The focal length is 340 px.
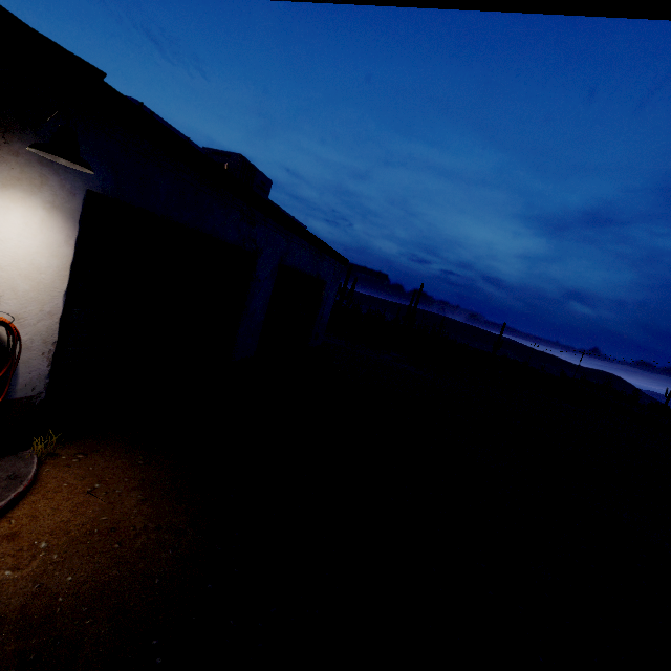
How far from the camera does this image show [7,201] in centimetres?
304

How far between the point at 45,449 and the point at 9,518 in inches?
39.8

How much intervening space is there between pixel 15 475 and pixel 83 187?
3.10m

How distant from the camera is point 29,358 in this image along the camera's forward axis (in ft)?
11.9

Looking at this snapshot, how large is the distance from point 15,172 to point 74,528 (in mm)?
3356

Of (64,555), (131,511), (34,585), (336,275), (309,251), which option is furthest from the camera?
(336,275)

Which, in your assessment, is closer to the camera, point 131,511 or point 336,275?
point 131,511

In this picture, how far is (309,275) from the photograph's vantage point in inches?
391

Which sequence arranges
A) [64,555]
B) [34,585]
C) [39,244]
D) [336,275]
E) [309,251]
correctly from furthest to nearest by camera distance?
[336,275], [309,251], [39,244], [64,555], [34,585]

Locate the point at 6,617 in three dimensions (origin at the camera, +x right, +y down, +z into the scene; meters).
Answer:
(-2.37, 2.03, 2.42)

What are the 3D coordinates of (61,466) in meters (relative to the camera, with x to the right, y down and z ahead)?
(-3.27, 1.56, 4.00)

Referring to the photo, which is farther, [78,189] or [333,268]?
[333,268]

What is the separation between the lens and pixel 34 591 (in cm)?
263

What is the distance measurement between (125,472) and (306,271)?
6.70 m

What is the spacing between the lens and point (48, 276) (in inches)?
139

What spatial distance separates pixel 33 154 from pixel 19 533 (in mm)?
3454

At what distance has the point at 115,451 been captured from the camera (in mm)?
4617

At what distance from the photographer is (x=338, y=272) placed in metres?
12.2

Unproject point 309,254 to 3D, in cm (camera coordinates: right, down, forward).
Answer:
(-72, -229, 945)

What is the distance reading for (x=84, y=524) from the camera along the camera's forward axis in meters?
3.30

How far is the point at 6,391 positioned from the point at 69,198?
2.05 metres

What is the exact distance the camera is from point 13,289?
3283 mm

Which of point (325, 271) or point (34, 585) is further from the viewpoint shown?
point (325, 271)
